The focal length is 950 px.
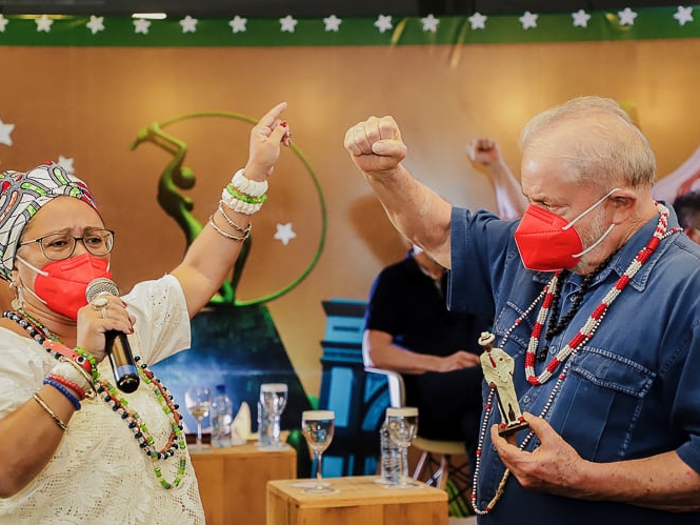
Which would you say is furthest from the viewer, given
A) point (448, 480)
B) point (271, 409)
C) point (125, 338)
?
point (448, 480)

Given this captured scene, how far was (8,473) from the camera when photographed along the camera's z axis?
1843 millimetres

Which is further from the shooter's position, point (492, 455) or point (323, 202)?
point (323, 202)

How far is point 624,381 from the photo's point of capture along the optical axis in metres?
2.00

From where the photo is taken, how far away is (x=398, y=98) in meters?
5.52

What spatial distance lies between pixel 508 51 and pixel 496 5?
272 millimetres

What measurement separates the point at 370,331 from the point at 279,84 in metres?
1.51

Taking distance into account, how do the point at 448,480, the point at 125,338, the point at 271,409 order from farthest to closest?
the point at 448,480 > the point at 271,409 > the point at 125,338

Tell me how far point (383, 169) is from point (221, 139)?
3.22 metres

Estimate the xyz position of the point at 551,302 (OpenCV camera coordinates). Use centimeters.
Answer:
(48, 9, 226)

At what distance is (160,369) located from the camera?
17.5 feet

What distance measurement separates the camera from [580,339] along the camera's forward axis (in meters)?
2.10

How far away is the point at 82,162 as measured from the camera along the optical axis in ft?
17.5

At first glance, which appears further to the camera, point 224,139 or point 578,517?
point 224,139

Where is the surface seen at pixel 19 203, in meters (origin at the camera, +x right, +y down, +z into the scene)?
(-0.74, -0.13, 2.14)

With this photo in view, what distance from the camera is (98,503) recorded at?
2037mm

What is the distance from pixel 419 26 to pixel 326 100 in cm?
69

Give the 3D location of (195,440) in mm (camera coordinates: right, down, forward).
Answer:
(-703, 808, 4333)

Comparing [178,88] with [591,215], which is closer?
[591,215]

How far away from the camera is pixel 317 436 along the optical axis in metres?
3.37

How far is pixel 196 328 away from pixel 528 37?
101 inches

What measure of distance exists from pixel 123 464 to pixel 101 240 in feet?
1.67

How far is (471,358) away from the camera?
16.8ft
